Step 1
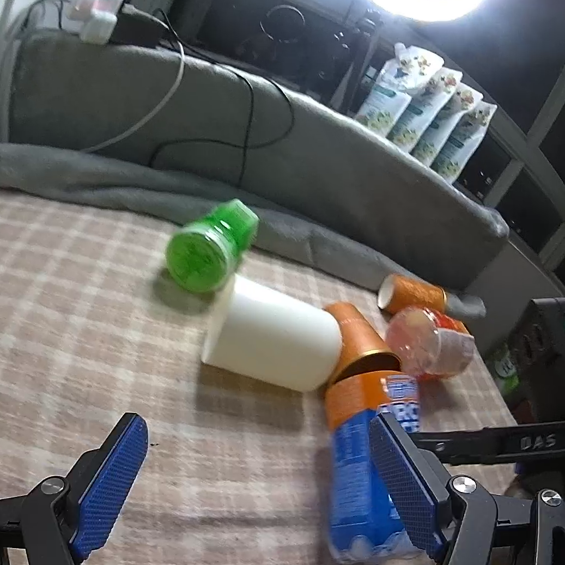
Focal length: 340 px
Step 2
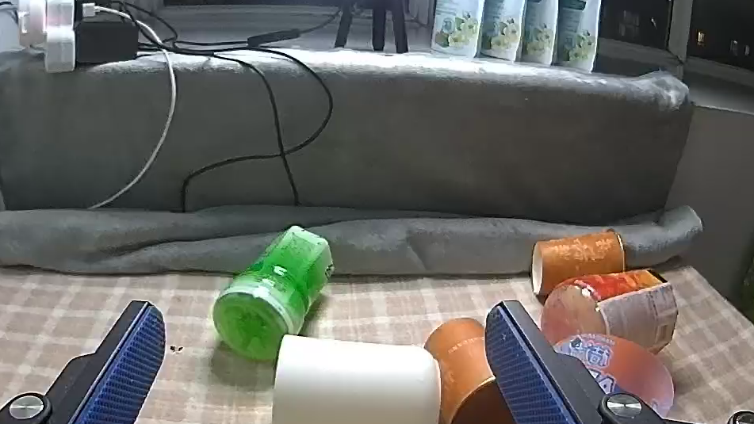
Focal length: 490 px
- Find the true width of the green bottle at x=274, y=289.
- 5.9 cm
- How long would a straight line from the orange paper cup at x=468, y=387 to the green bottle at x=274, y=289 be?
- 15.5 cm
